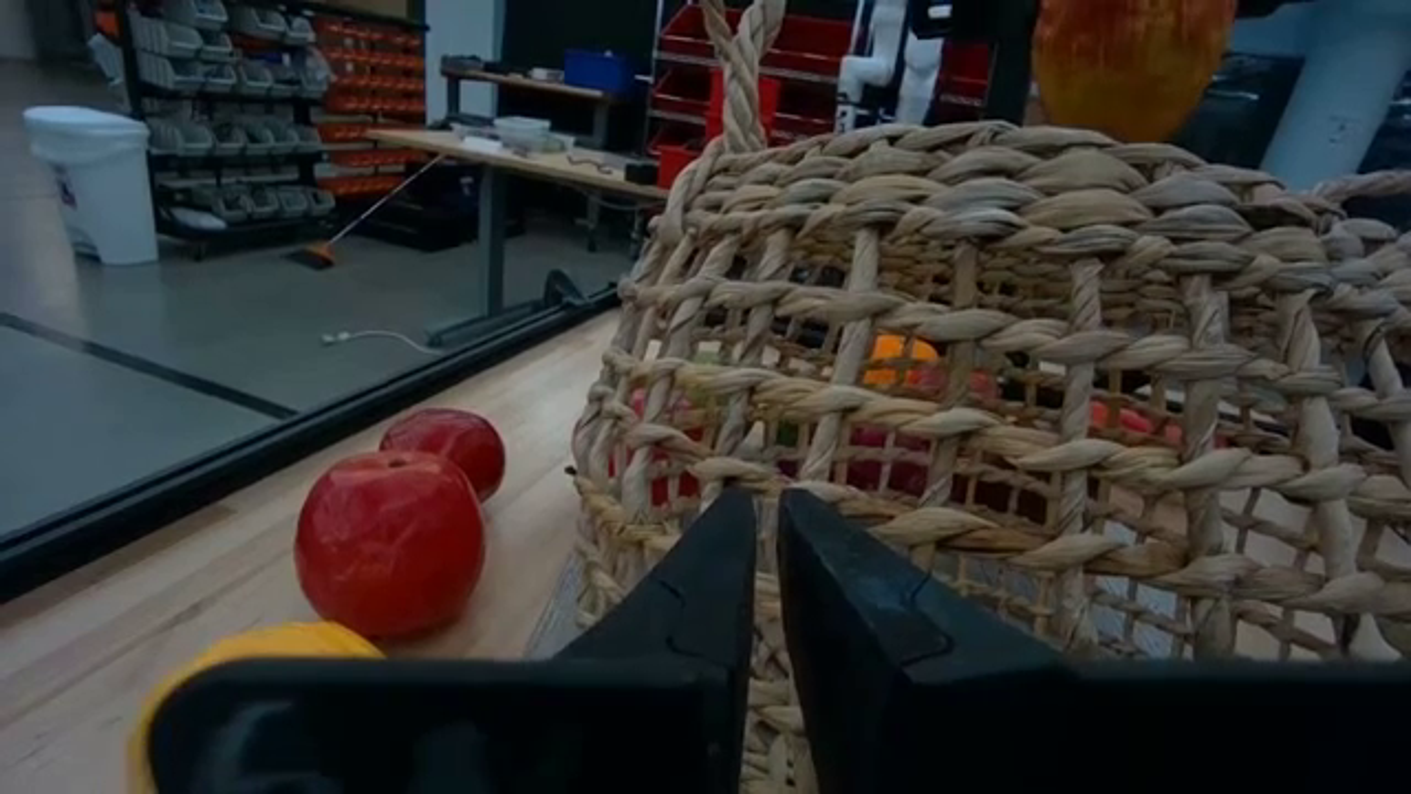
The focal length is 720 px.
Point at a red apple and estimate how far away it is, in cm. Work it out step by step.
Location: (389, 541)
Edges: (390, 453), (390, 636)
Span in the image = 636 − 453 = 183 px
Physical span ≈ 7.7 cm
Distance = focal length × physical span ÷ span in the image = 720 × 7.7 ÷ 183 = 30.3 cm
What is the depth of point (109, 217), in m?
2.673
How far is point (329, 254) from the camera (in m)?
3.381
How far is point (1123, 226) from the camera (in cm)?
13.5
